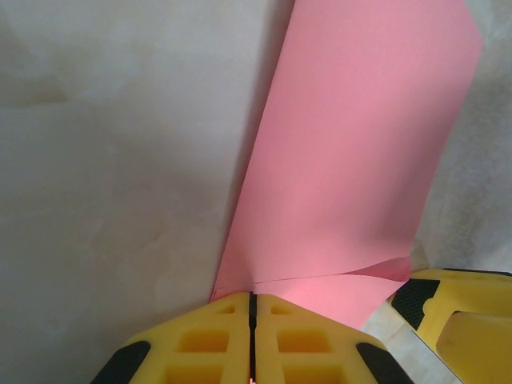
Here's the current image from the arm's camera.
lateral gap from the jaws to the paper near 374,75 ... Right by 0.039 m.
approach-axis distance from the gripper tips to the paper near 374,75 ... 0.039 m.
